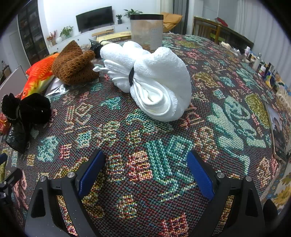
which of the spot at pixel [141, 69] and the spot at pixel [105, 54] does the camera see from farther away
The spot at pixel [105, 54].
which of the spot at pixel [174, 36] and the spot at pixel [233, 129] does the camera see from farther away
The spot at pixel [174, 36].
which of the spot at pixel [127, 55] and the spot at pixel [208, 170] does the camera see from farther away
The spot at pixel [127, 55].
